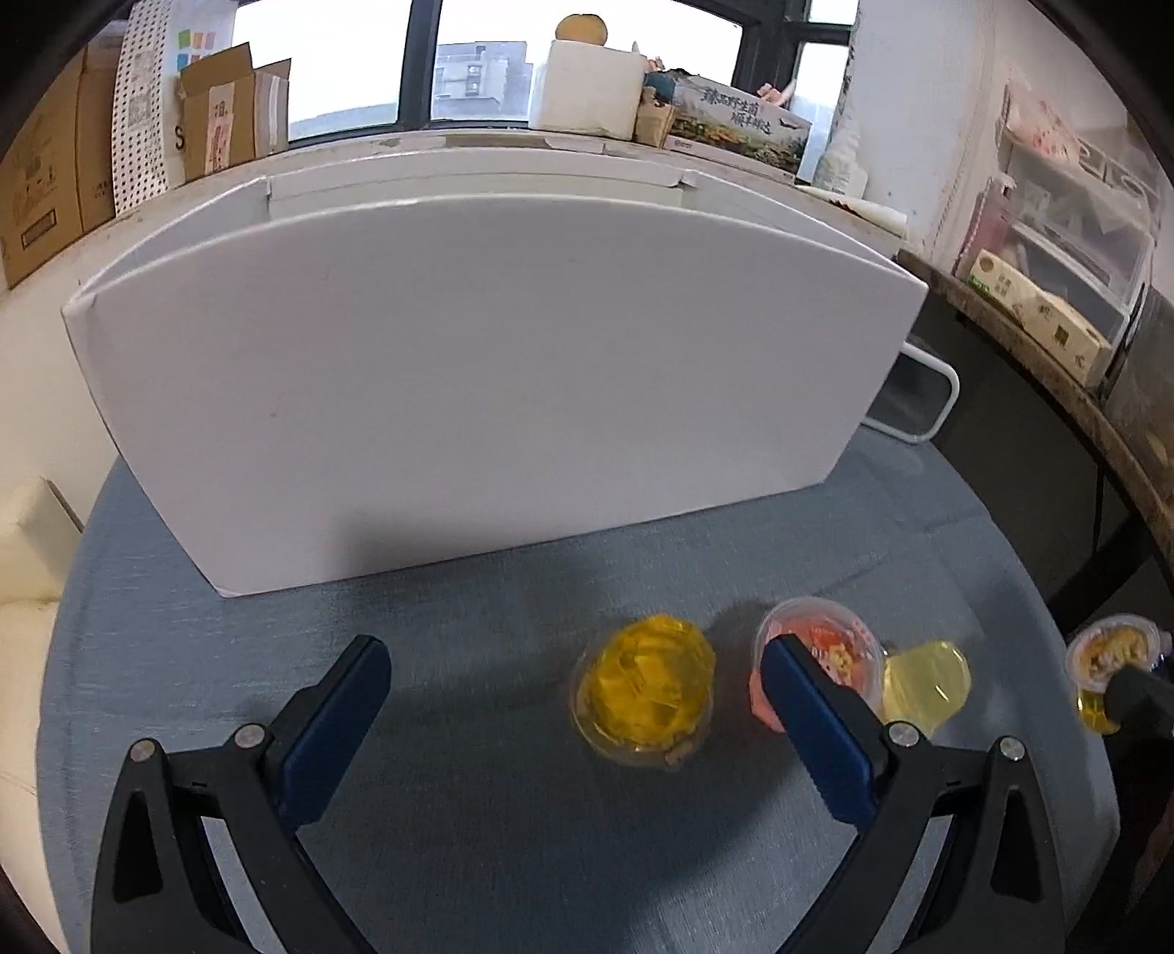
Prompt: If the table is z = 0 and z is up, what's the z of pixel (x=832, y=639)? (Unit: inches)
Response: 1.2

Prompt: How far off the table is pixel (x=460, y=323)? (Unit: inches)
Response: 3.6

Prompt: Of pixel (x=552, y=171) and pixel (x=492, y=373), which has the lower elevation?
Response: pixel (x=492, y=373)

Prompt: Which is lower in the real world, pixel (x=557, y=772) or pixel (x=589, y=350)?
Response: pixel (x=557, y=772)

